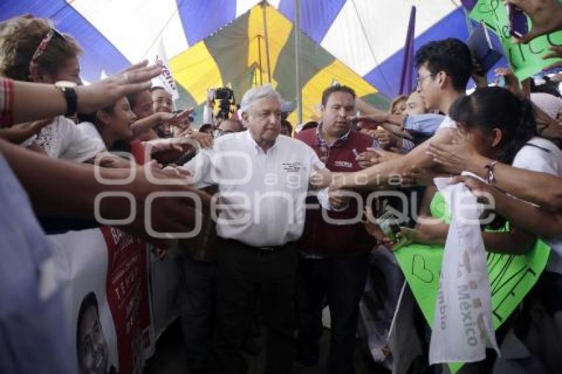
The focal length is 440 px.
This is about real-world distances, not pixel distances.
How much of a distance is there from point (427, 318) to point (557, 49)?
126 centimetres

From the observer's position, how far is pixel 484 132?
173 cm

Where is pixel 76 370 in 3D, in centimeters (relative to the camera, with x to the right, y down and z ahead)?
(-32, 29, 69)

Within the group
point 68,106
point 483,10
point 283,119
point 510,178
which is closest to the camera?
point 68,106

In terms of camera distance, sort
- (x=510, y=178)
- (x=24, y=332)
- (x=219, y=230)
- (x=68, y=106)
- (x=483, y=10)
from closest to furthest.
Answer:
(x=24, y=332) < (x=68, y=106) < (x=510, y=178) < (x=483, y=10) < (x=219, y=230)

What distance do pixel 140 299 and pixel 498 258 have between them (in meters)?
1.82

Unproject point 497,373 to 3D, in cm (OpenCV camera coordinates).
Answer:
(81, 70, 165)

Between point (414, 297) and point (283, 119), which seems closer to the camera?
point (414, 297)

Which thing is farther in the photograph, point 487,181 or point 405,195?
point 405,195

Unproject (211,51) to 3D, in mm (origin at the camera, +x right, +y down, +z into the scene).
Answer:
(-1830, -3582, 11594)

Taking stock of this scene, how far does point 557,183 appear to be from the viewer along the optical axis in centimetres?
147

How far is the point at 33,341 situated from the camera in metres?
0.56

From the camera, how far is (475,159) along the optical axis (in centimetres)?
162

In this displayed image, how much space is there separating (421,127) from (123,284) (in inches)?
74.1

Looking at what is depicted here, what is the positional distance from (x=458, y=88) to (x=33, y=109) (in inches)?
81.2

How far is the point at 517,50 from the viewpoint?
1.97 m

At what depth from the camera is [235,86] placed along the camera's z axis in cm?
1362

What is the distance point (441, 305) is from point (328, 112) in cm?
176

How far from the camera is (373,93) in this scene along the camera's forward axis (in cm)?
1148

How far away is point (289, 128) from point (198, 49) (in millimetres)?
7194

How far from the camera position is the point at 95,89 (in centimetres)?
142

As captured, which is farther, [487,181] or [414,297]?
[414,297]

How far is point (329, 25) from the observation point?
35.7 ft
